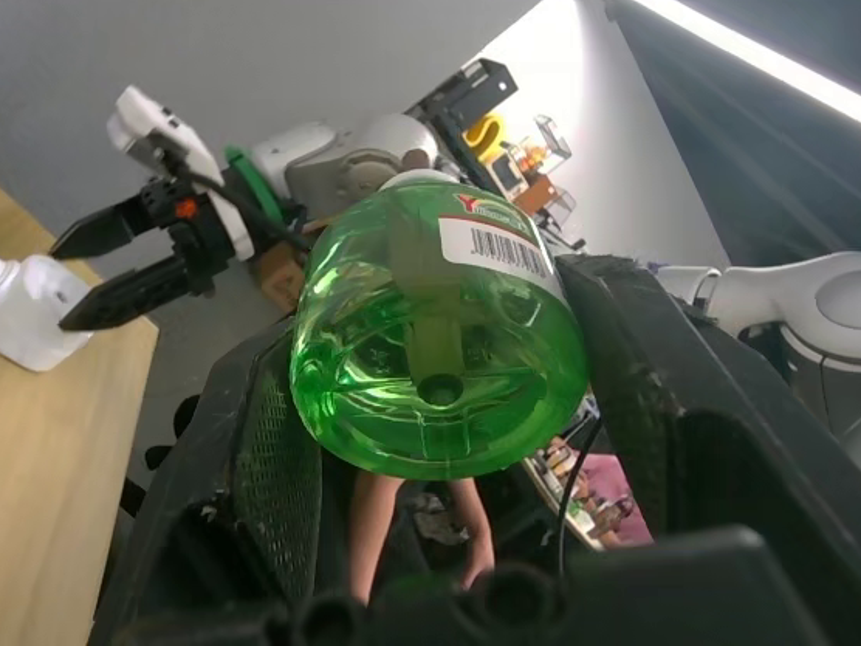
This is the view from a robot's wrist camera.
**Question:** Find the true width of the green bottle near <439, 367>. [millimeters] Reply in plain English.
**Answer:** It measures about 41 millimetres.

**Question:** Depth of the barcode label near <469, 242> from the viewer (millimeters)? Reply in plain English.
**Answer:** It's roughly 88 millimetres from the lens.

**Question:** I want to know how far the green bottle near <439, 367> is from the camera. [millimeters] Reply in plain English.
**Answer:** Around 90 millimetres.

